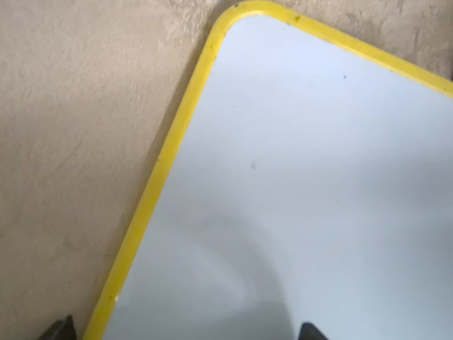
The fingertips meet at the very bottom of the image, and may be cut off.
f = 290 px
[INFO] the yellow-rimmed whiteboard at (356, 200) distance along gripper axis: 2.8 cm.
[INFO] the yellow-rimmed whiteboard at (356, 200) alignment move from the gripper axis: Right: 6.2 cm; up: 3.2 cm.
